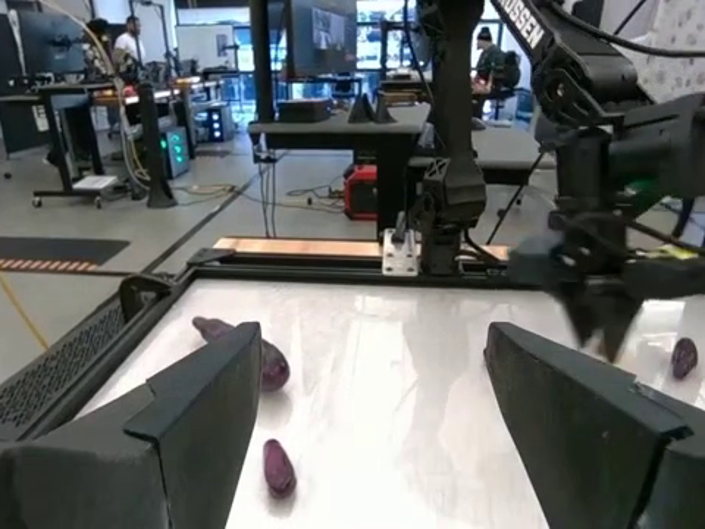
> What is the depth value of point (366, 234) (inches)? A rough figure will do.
About 126 in.
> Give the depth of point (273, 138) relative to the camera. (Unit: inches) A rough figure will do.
50 in or so.
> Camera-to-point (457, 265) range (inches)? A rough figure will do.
Depth: 27 in.
